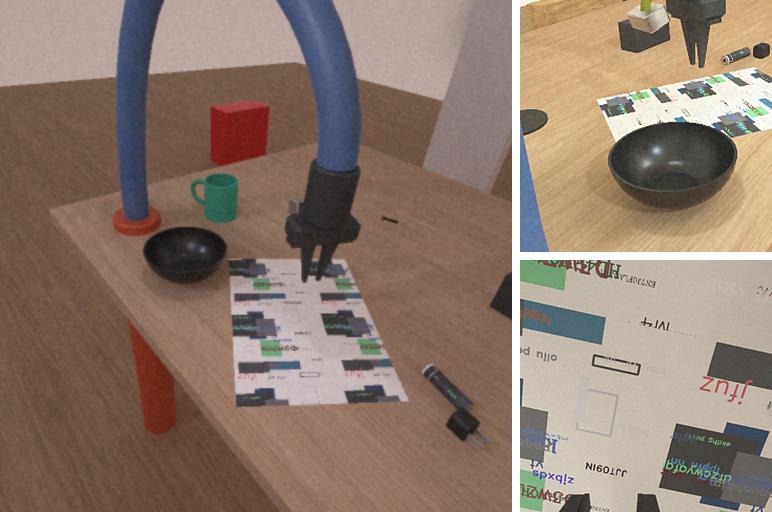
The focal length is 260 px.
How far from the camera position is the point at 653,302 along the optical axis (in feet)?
0.411

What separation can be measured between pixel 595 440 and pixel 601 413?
18 mm

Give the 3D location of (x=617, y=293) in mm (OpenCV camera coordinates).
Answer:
(-14, -44, 125)

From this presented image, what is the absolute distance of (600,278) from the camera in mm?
123

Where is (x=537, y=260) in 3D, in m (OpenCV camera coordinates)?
(-0.050, -0.058, 0.122)

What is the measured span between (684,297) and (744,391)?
5.7 cm

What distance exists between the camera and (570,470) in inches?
6.22

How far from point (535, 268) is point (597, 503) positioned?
0.453 ft

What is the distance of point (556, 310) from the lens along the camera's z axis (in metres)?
0.129

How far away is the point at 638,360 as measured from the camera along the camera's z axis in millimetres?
135

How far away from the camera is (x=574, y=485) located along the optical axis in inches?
6.35

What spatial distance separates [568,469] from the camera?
0.158m

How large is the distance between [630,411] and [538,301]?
0.073 meters

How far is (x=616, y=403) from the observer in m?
0.143

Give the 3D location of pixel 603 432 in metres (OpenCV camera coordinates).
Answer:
(-0.024, 0.026, 0.149)

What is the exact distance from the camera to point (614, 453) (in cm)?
15.3

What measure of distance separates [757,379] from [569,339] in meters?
0.099
